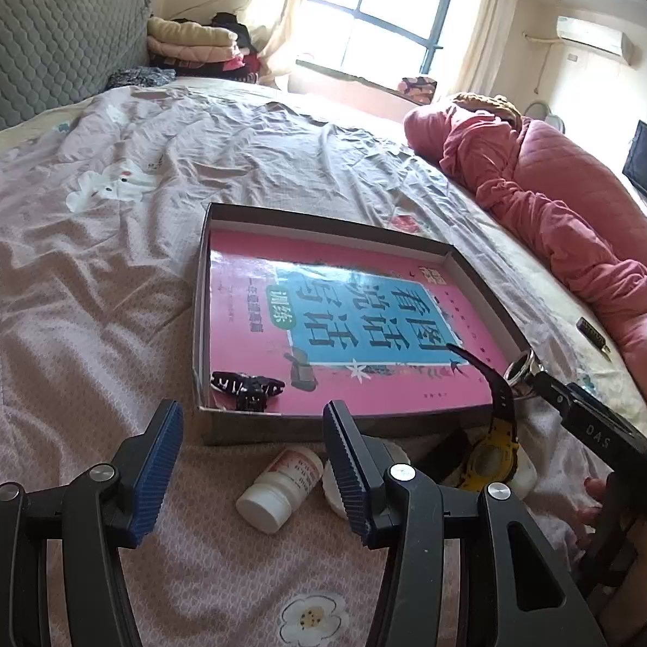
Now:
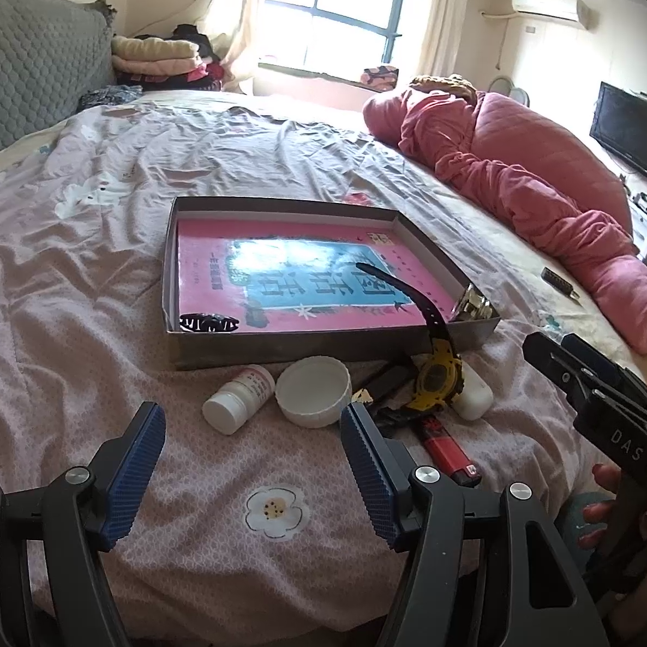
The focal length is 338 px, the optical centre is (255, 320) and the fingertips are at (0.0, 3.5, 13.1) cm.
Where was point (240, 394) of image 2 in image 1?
[284, 488]
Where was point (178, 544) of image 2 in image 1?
out of view
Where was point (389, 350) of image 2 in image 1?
[445, 425]
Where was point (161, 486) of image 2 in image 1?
[184, 598]
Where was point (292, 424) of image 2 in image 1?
[338, 519]
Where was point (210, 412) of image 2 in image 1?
[246, 510]
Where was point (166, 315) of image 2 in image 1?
[194, 369]
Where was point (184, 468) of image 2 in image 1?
[211, 576]
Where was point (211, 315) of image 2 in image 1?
[251, 377]
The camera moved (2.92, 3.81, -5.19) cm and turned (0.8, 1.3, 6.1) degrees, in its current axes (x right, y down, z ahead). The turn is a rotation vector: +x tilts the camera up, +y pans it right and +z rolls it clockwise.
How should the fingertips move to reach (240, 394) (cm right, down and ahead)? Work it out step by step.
Match in image 1: (284, 488)
Lens distortion: too large to triangulate
Depth by eye ~ 20.0 cm
Right of the camera = (x - centre x) * depth / focal length = (240 - 255) * 20.0 / 338 = -0.9 cm
Down from the camera = (y - centre y) * depth / focal length = (394 - 320) * 20.0 / 338 = 4.4 cm
From the fingertips = (right, down, depth) - fingertips = (-0.9, 4.4, 20.0) - (0.0, 3.5, 13.1) = (-0.9, 0.9, 6.9) cm
Between the fingers? no
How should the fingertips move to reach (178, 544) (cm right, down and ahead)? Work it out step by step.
Match in image 1: out of view, so can't triangulate
Depth by eye ~ 13.8 cm
Right of the camera ~ -3.9 cm
Down from the camera ~ 11.2 cm
From the fingertips = (right, down, depth) - fingertips = (-3.9, 11.2, 13.8) - (0.0, 3.5, 13.1) = (-3.9, 7.7, 0.7) cm
Between the fingers? no
